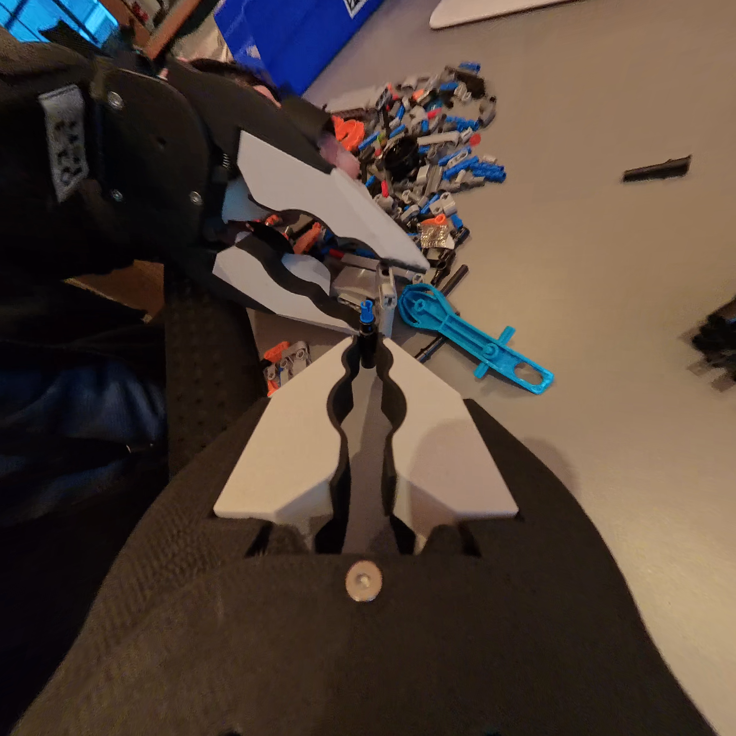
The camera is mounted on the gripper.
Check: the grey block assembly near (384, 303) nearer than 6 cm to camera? No.
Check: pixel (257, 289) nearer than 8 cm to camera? No.
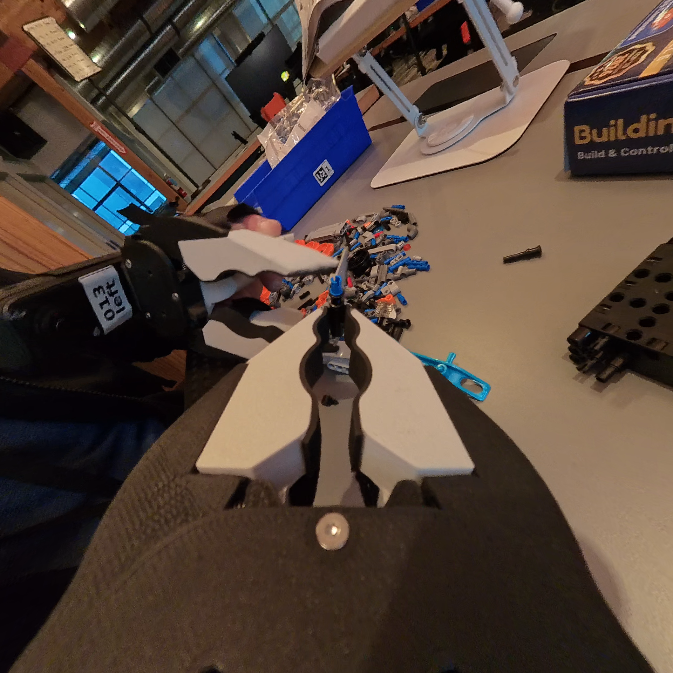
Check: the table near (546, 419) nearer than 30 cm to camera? Yes.
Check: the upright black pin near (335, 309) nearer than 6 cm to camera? No.
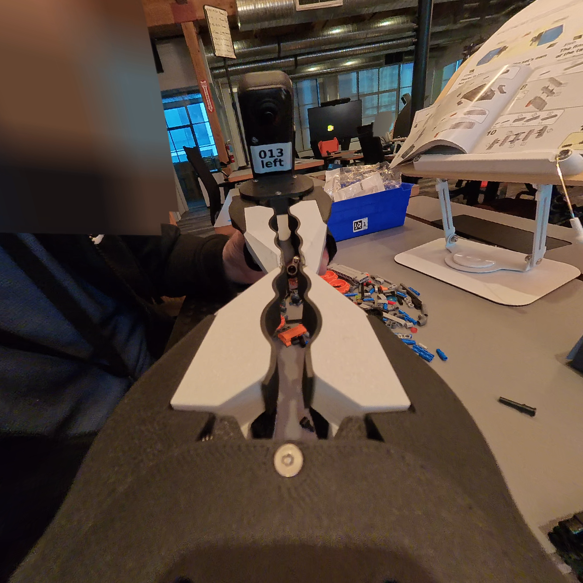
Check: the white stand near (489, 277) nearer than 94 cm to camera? Yes.
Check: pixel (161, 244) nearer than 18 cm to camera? No.
